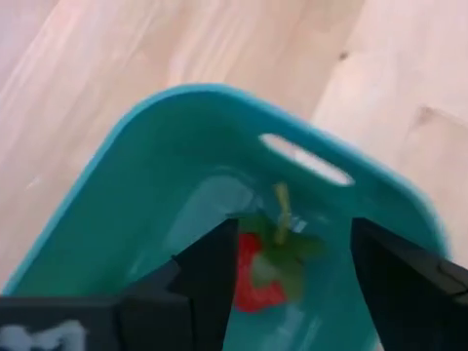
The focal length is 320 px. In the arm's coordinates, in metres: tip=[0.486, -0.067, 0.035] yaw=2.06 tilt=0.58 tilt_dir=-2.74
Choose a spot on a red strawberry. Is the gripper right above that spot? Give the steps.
Red strawberry: pixel (254, 297)
Spot straight below the gripper: (287, 233)
Error right in the image ≈ -0.013 m
Error up in the image ≈ -0.025 m
Image right, in the arm's axes = (cos(yaw), sin(yaw)) = (cos(2.06), sin(2.06)) = (-0.470, 0.883)
Image up, in the arm's axes = (-sin(yaw), cos(yaw)) = (-0.883, -0.470)
Move = error right × image right + error up × image up = -0.013 × (-0.470, 0.883) + (-0.025) × (-0.883, -0.470) = (0.028, 0.000) m
Target = tip + move = (0.486, -0.067) + (0.028, 0.000) = (0.514, -0.067) m
Length of the move = √(0.028² + 0.000²) = 0.028 m
Lined up (within 0.02 m)? 0.028 ≥ 0.02, so no
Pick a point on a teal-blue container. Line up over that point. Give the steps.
Teal-blue container: pixel (185, 169)
Spot straight below the gripper: (287, 233)
Error right in the image ≈ -0.044 m
Error up in the image ≈ 0.027 m
Image right, in the arm's axes = (cos(yaw), sin(yaw)) = (cos(2.06), sin(2.06)) = (-0.470, 0.883)
Image up, in the arm's axes = (-sin(yaw), cos(yaw)) = (-0.883, -0.470)
Move = error right × image right + error up × image up = -0.044 × (-0.470, 0.883) + 0.027 × (-0.883, -0.470) = (-0.003, -0.052) m
Target = tip + move = (0.486, -0.067) + (-0.003, -0.052) = (0.483, -0.119) m
Length of the move = √((-0.003)² + (-0.052)²) = 0.052 m
Lined up already (within 0.02 m)? 0.052 ≥ 0.02, so no
